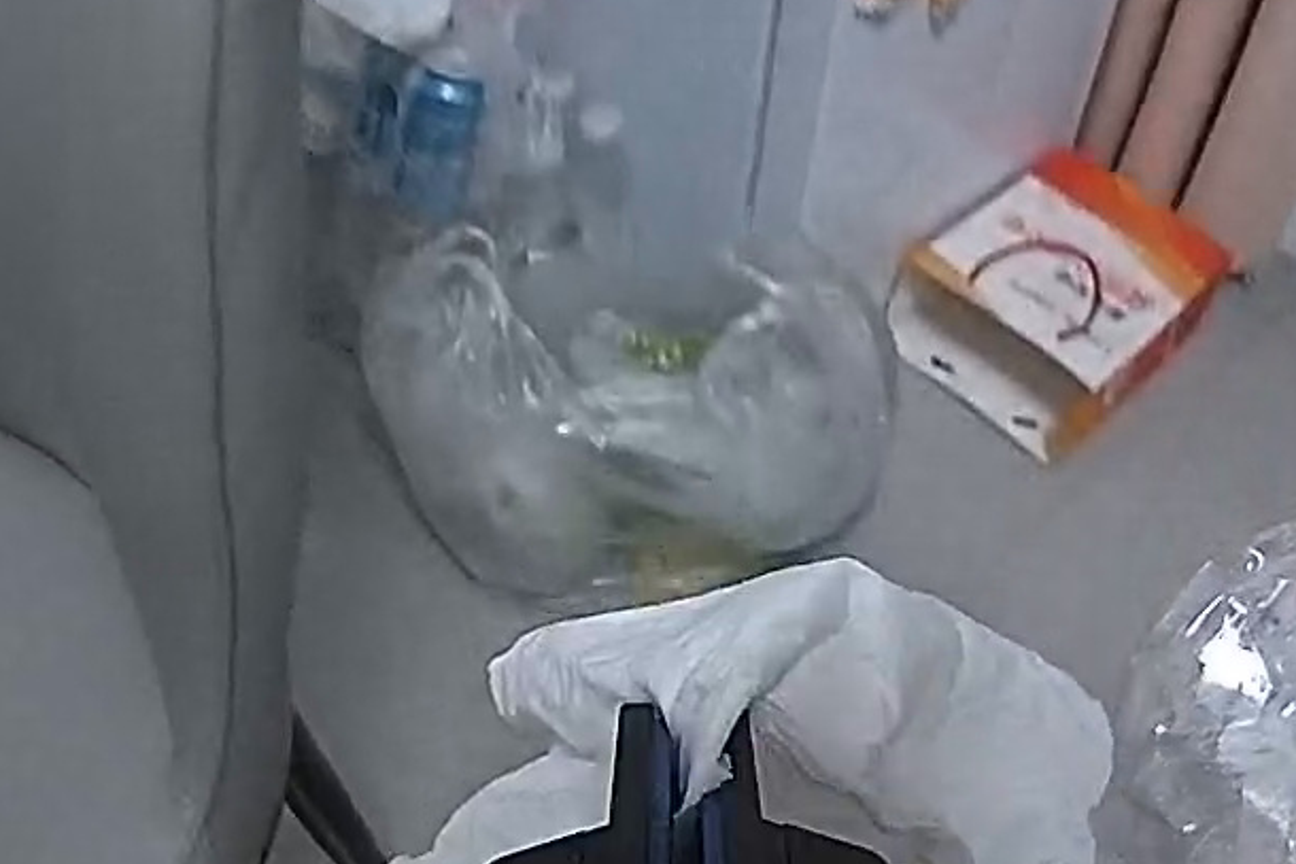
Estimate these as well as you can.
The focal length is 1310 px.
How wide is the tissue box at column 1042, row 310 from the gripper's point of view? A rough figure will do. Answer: approx. 226 millimeters
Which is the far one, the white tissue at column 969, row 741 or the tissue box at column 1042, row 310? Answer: the tissue box
